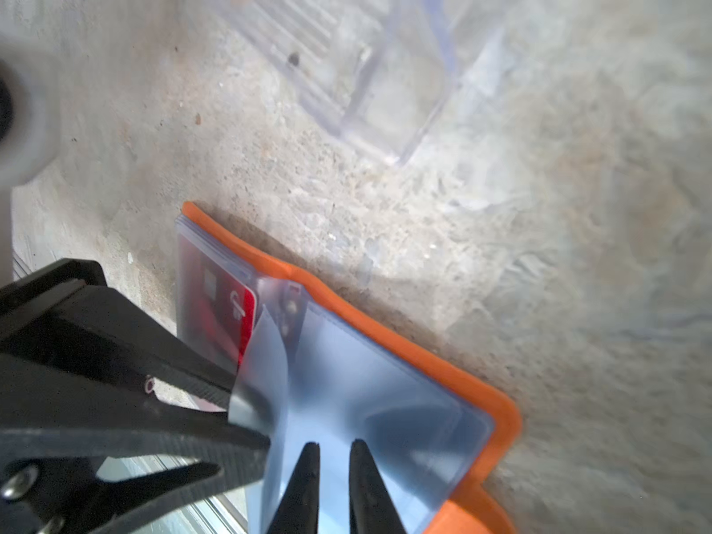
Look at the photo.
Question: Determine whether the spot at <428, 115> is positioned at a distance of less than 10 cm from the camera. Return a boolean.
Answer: true

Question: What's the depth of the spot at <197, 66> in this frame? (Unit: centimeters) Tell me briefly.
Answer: Seen from the camera, the spot at <197, 66> lies at a depth of 11.1 cm.

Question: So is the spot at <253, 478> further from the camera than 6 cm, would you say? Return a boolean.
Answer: true

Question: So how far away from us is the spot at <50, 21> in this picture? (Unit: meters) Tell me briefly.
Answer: Seen from the camera, the spot at <50, 21> lies at a depth of 0.166 m.

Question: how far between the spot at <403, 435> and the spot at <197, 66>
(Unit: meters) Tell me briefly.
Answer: Going straight from the spot at <403, 435> to the spot at <197, 66> covers 0.140 m.

